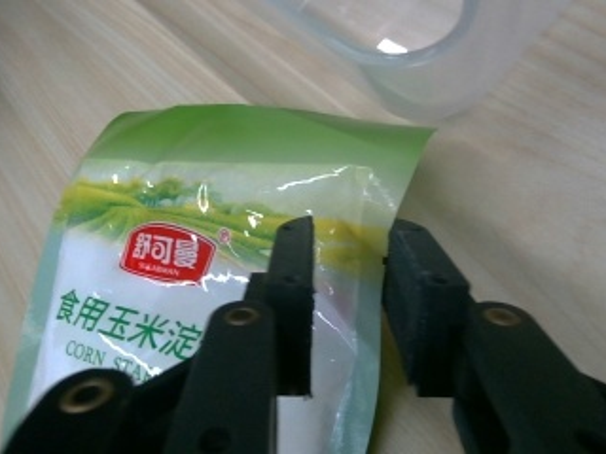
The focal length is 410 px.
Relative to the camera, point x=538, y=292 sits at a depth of 11.6 centimeters.
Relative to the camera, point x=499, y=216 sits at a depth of 12.4 centimeters.
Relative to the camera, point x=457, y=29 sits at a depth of 14.1 centimeters.
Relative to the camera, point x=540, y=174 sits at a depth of 12.2 centimeters.
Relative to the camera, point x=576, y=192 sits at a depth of 11.7 centimeters.
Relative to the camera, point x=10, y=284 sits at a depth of 20.9 centimeters.
